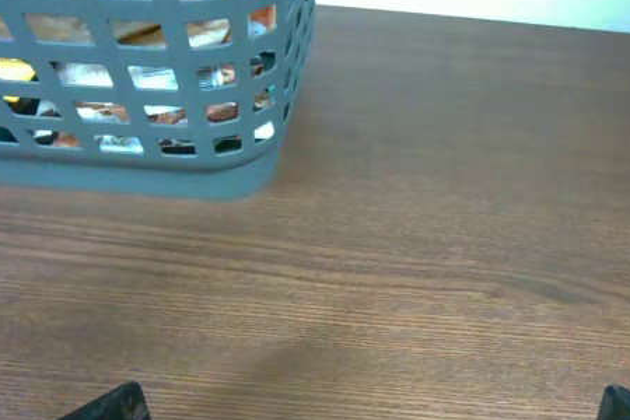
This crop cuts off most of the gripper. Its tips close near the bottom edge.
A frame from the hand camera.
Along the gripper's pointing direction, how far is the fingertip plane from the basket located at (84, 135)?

around 19.4 cm

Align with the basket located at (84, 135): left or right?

left

